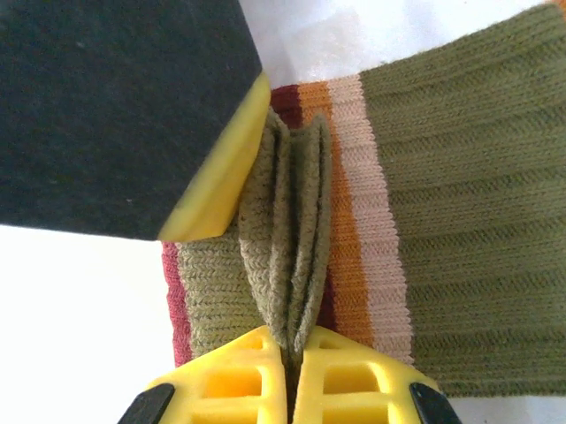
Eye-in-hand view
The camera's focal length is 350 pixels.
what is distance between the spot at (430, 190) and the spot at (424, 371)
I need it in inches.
About 1.9 inches

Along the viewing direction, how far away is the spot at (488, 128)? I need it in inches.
About 3.7 inches

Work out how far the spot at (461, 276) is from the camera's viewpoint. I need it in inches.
About 3.6 inches

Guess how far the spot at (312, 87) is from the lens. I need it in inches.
About 4.3 inches

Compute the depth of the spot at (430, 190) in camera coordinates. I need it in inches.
About 3.8 inches

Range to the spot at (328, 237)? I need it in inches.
About 3.5 inches

